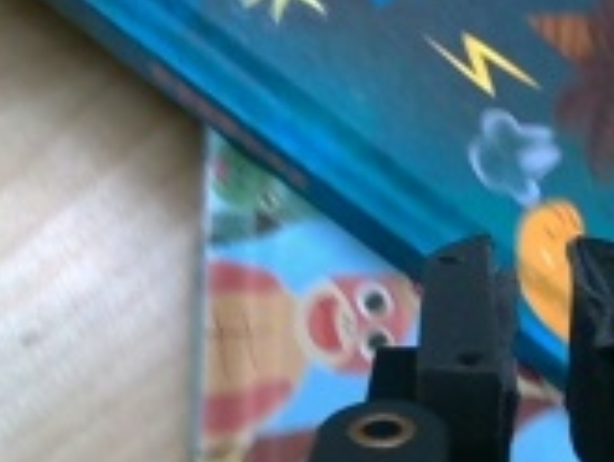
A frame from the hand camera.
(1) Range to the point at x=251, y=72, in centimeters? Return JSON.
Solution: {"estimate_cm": 12.9}
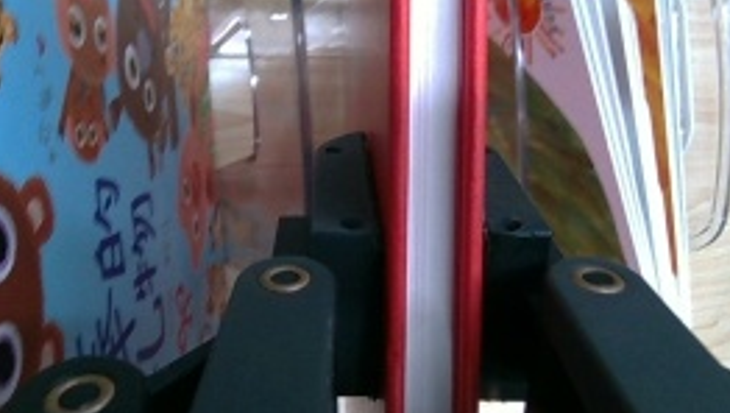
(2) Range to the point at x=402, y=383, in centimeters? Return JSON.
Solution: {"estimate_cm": 7.9}
